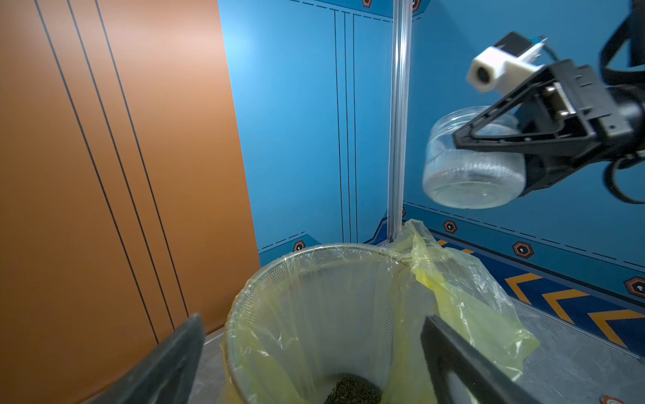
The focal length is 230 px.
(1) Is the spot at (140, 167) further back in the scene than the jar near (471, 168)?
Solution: Yes.
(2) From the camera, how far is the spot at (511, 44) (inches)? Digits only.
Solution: 9
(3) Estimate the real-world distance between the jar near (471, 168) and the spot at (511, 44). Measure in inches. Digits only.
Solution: 6
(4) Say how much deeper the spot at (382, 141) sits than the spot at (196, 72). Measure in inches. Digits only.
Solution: 16
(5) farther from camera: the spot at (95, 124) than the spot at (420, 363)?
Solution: Yes.
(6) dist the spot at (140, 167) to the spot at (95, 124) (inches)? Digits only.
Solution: 4
